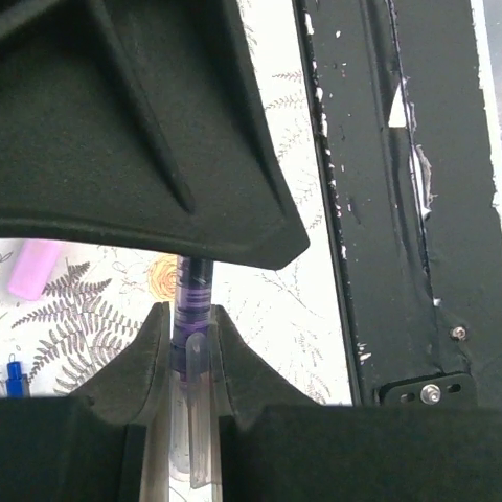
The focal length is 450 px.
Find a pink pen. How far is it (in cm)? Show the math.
Pixel: (39, 255)
Endpoints: (16, 260), (50, 273)
Size in the image = √((50 − 16)² + (273 − 260)²) = 36 px
True size ≈ 2.4 cm
Depth = focal length × true size ÷ size in the image = 450 × 2.4 ÷ 36 = 30.0 cm
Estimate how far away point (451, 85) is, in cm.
32.0
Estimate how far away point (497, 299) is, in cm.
33.1
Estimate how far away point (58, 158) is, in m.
0.084
